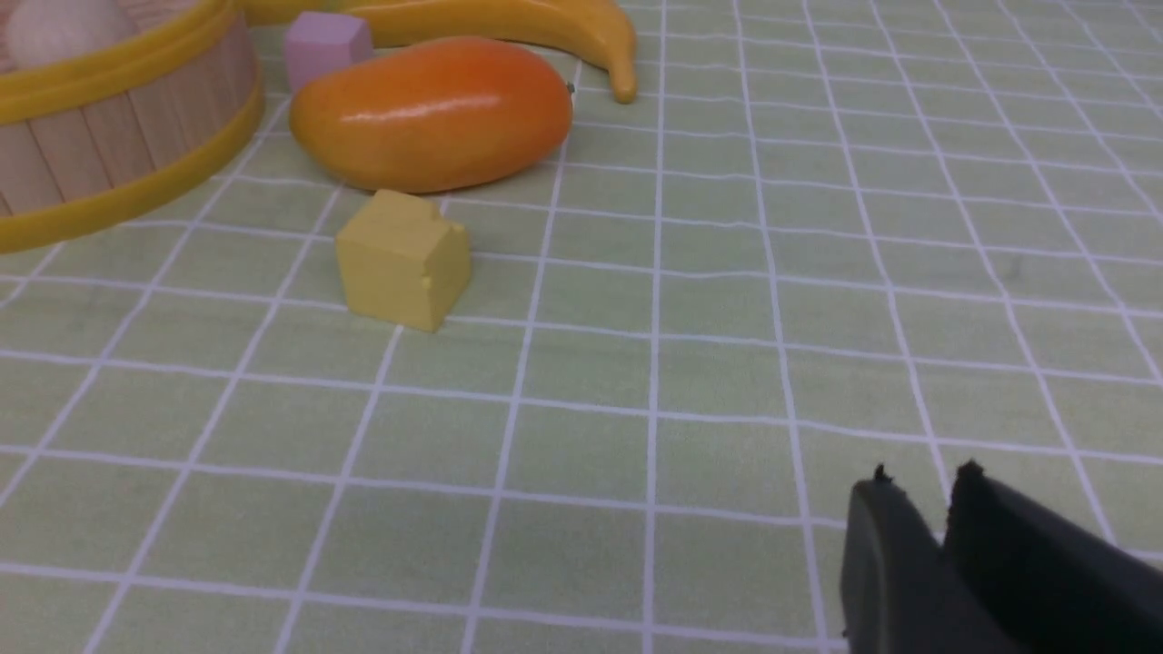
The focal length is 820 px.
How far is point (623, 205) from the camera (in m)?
0.381
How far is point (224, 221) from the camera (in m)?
0.354
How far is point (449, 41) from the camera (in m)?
0.366
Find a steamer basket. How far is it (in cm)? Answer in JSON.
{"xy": [131, 119], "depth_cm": 32.9}
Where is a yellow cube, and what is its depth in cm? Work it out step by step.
Location: (402, 248)
Edge pixels: (335, 242), (470, 276)
Span in the image = sqrt((470 - 335)^2 + (276 - 242)^2) = 139 px
Actual span ≈ 5.4 cm
Distance = focal length * actual span / span in the image = 820 * 5.4 / 139 = 31.9 cm
